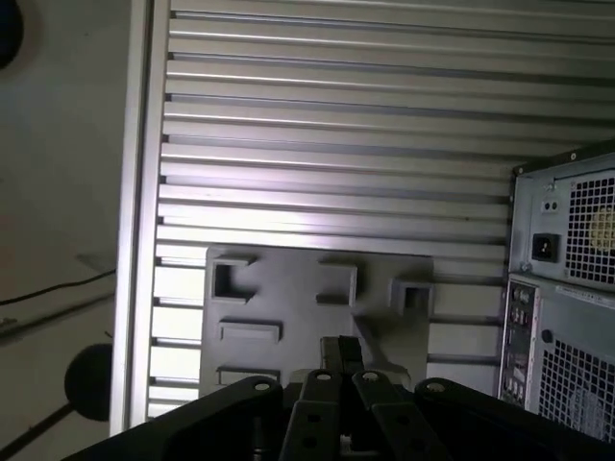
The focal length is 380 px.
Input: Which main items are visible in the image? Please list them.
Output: Slatted surface, grey holder plate, computer case, black gripper, cable
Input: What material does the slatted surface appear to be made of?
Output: Metal, likely aluminium
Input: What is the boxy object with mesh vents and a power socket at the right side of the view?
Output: A desktop computer case
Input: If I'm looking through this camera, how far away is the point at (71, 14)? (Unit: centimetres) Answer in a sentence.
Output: Looking through the camera, the point at (71, 14) is about 115.8 cm away.
